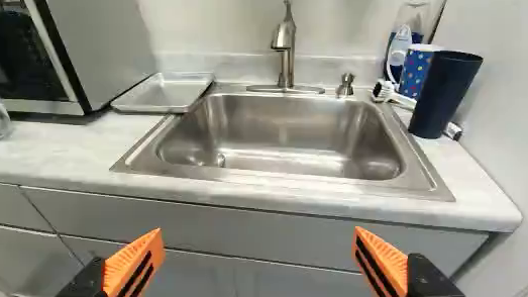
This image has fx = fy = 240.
If the dotted blue cup at (418, 63) is pushed straight away from the faucet, which way does the dotted blue cup at (418, 63) slide in the image, left or right?
=> Right
If a tracker's offset is estimated x minus true x (rightward positive), and it put the estimate on the faucet when the truth was the dark cup at (453, 69), is the offset positive or negative?
=> Negative
A puck slides from the dotted blue cup at (418, 63) horizontally toward the right border of the image. Will it go over the image's central vertical line?
=> No
